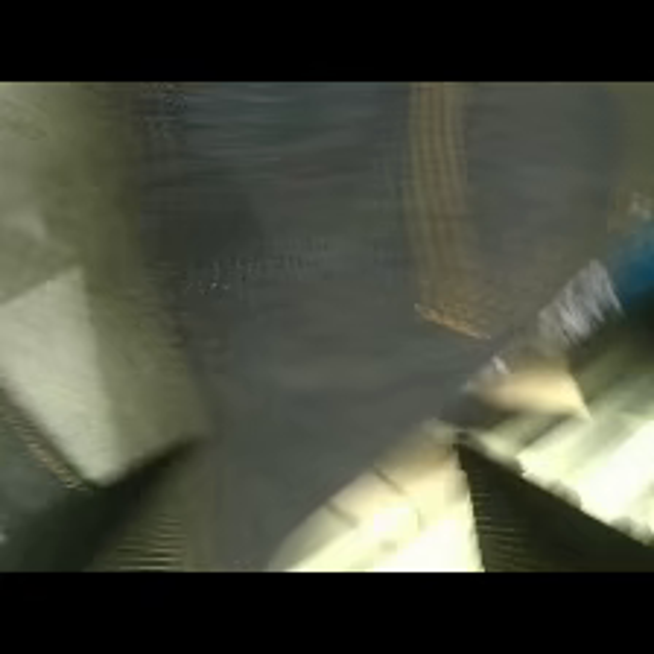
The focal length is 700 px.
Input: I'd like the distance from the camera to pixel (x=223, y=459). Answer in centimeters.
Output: 27.3 cm
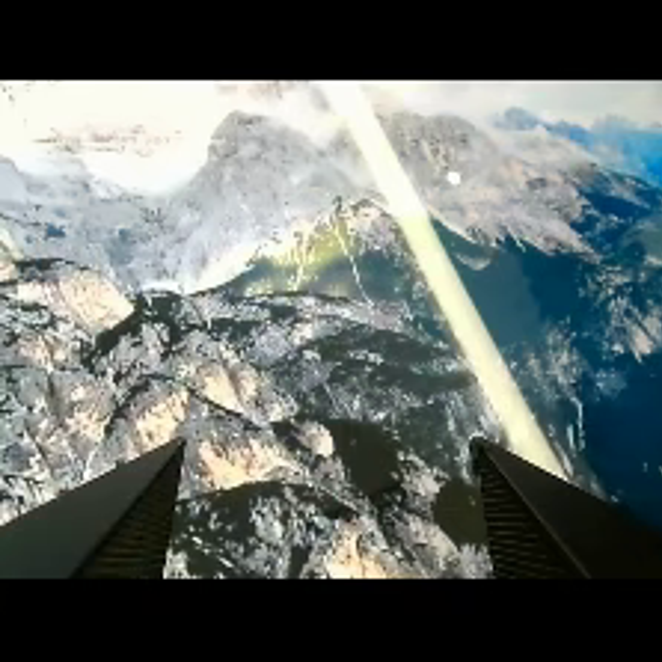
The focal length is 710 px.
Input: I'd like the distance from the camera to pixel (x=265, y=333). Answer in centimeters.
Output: 54.3 cm
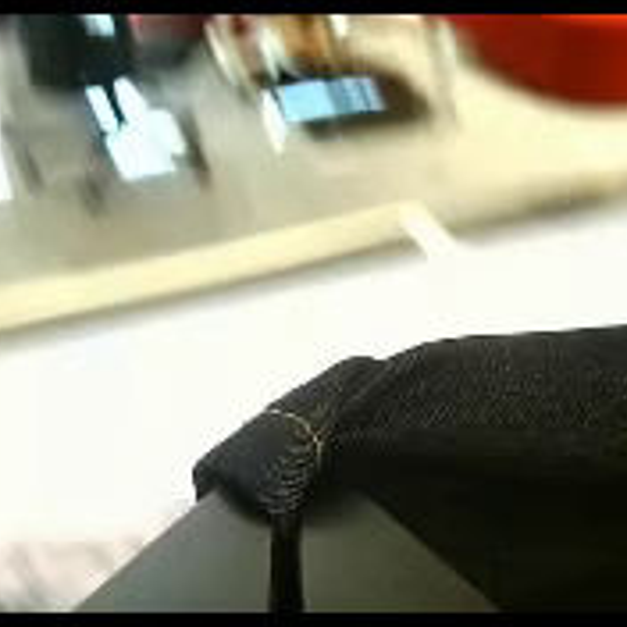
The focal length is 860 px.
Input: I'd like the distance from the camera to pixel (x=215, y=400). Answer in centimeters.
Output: 86.9 cm
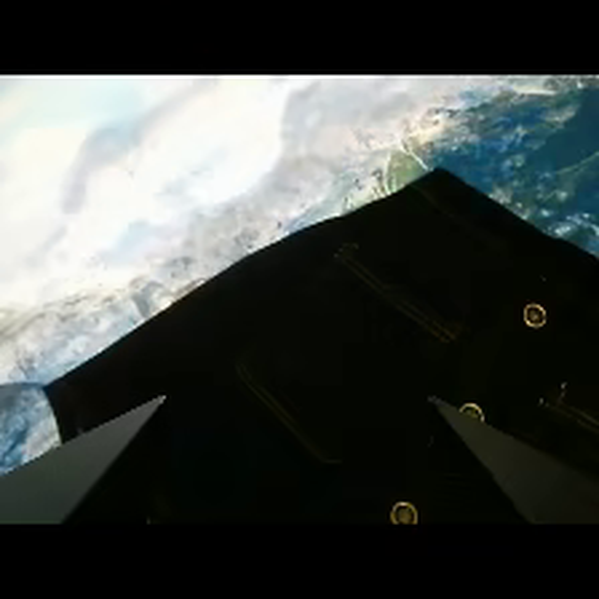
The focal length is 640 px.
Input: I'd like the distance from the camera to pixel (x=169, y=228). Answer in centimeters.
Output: 60.5 cm
